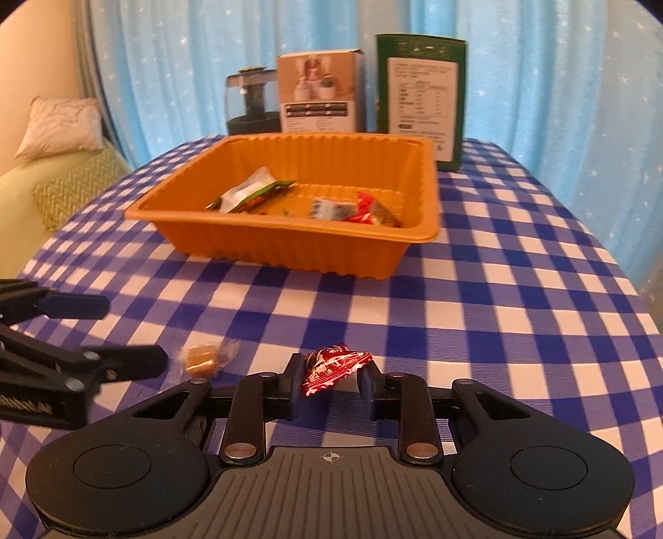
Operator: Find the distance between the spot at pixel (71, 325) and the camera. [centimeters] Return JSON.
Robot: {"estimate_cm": 22.4}
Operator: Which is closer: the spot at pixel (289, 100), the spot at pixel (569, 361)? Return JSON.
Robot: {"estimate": "spot at pixel (569, 361)"}
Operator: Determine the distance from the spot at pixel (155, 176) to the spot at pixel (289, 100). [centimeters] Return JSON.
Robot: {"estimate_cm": 29.4}
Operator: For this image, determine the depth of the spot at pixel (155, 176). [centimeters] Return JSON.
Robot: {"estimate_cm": 50.9}
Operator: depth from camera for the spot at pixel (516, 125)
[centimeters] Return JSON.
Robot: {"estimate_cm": 56.1}
